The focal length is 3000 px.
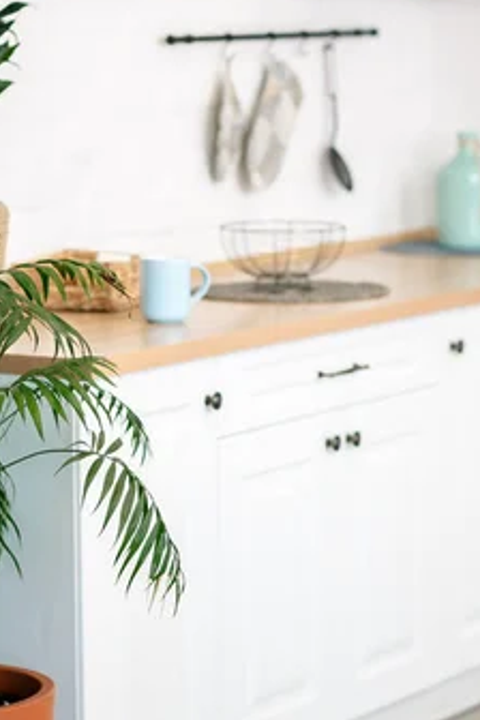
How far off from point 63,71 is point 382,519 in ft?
3.34

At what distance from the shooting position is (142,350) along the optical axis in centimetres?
464

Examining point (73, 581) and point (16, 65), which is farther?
point (16, 65)

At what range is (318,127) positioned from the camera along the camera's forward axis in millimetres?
6521

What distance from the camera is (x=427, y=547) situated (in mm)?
5688

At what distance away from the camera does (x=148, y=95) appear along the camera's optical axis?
231 inches

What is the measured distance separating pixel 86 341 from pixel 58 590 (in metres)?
0.38

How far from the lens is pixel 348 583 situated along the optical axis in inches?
212

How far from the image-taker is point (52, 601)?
15.1 feet

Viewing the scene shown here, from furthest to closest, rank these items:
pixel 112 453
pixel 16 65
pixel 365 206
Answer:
pixel 365 206, pixel 16 65, pixel 112 453

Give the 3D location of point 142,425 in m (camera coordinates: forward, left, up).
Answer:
(4.51, 0.15, -0.10)

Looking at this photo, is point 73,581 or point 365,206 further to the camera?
point 365,206

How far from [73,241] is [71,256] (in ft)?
0.58

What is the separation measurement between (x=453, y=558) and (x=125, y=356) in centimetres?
141

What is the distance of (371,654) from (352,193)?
148 centimetres

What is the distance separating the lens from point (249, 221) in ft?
20.4

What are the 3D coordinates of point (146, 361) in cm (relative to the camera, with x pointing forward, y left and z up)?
(465, 14, 0)

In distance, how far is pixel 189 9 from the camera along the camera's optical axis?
599cm

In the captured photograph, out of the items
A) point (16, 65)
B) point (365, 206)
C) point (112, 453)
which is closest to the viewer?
point (112, 453)

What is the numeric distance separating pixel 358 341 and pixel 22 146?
711mm

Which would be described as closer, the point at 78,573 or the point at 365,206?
the point at 78,573

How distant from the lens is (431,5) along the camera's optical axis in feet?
22.7

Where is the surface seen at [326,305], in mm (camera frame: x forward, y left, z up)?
(5384, -156, 98)
